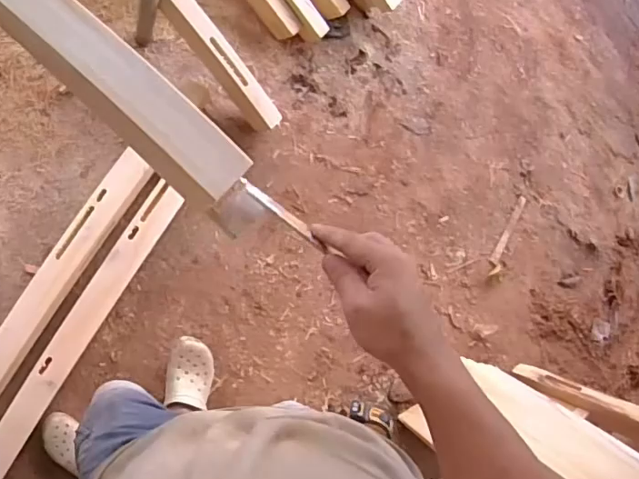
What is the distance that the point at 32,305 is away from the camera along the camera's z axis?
1107 mm

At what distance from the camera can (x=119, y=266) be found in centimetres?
120.2

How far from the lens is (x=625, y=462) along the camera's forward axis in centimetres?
101.1

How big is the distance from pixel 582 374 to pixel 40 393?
1.681 meters

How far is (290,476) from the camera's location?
0.382 meters

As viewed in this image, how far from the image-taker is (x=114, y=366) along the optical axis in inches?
48.32

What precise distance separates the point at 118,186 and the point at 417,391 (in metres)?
0.965

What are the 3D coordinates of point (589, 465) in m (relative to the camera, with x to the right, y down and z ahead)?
(0.568, 0.413, 0.959)

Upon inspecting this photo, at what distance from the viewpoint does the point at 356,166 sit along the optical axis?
1500 mm

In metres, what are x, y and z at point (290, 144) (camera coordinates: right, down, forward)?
(-0.070, -0.246, 1.443)

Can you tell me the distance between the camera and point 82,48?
0.420 m

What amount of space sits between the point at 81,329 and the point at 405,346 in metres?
0.938

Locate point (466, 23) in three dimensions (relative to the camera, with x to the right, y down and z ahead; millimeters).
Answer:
(507, -693, 1681)

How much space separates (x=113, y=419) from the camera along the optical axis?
64.9 cm

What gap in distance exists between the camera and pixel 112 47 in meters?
0.428
